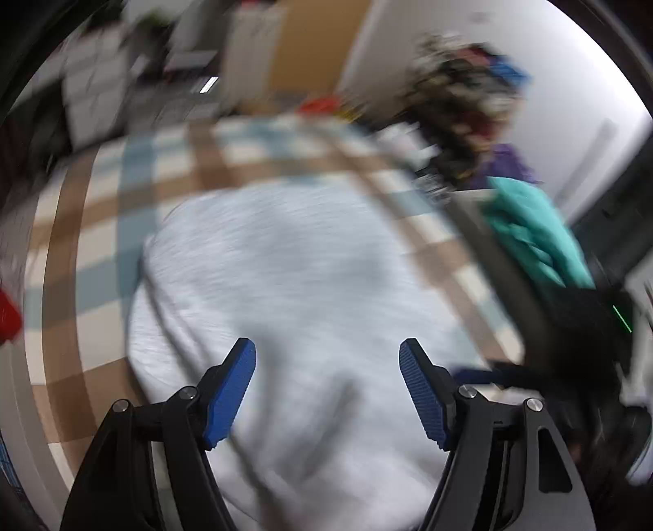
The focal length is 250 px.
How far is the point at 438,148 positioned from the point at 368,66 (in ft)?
3.391

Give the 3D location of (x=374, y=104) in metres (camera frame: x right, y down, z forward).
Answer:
(0.373, -1.374, 1.595)

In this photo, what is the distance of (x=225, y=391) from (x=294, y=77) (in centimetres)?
214.4

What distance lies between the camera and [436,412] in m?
0.067

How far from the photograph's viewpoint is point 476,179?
1.113 metres

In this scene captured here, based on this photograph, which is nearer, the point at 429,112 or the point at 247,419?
the point at 247,419

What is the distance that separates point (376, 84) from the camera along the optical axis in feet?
4.912

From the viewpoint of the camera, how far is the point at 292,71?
4.649 ft

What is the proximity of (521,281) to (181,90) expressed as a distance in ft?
4.216

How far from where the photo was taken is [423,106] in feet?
3.763

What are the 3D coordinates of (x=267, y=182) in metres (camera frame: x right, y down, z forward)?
(-0.080, -0.133, 0.320)

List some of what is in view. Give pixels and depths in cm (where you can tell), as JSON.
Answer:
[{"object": "cluttered shelf", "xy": [461, 94], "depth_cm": 91.7}, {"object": "light grey garment", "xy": [294, 286]}]

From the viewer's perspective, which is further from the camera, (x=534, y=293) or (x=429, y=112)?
(x=429, y=112)

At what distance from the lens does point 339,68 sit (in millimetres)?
1552

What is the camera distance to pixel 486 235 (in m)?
0.401

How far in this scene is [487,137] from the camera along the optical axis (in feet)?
3.122

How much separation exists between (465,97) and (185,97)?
134.7cm

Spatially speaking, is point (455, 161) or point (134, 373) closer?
point (134, 373)
